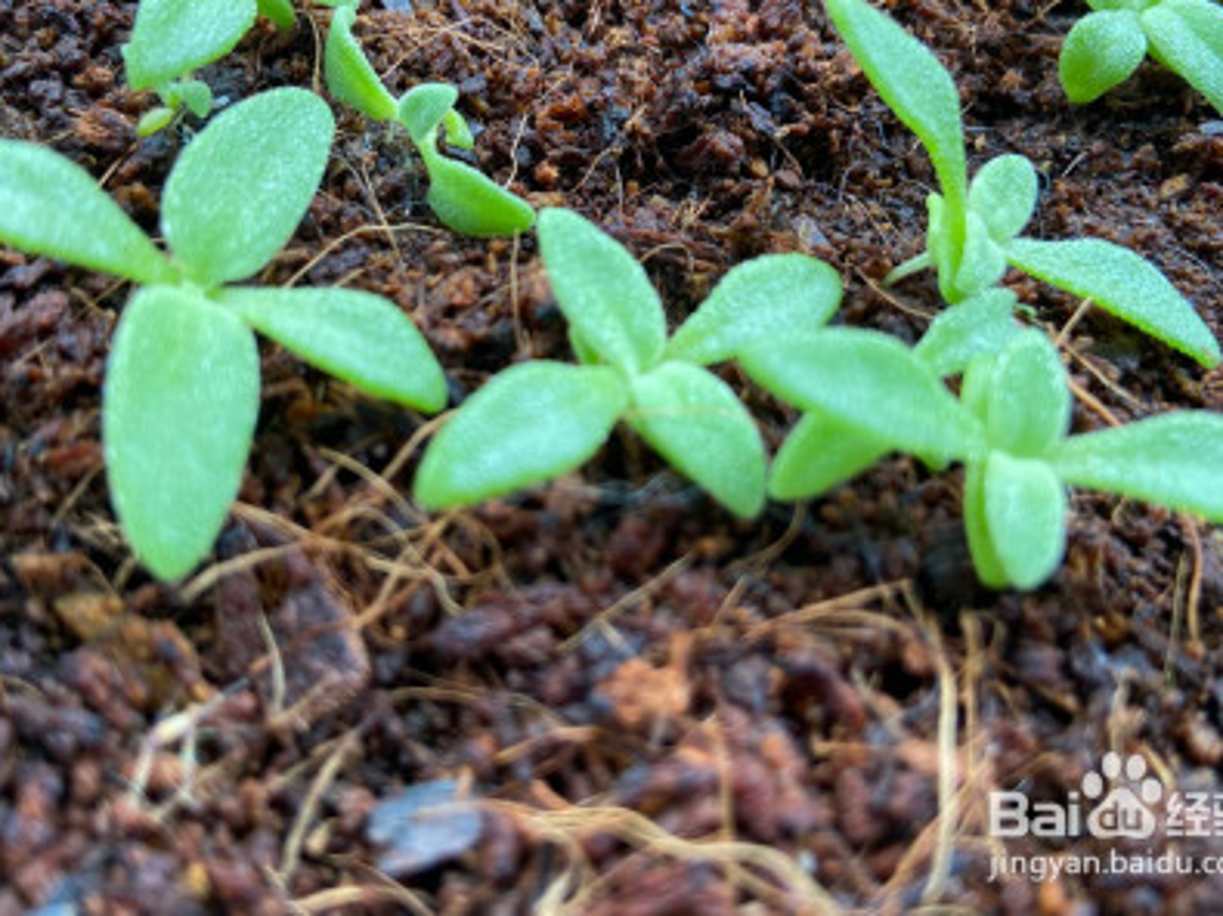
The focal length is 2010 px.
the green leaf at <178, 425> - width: 0.007 m
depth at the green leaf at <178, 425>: 0.096 m
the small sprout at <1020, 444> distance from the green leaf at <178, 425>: 0.042 m
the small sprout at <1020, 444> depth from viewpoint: 0.101 m
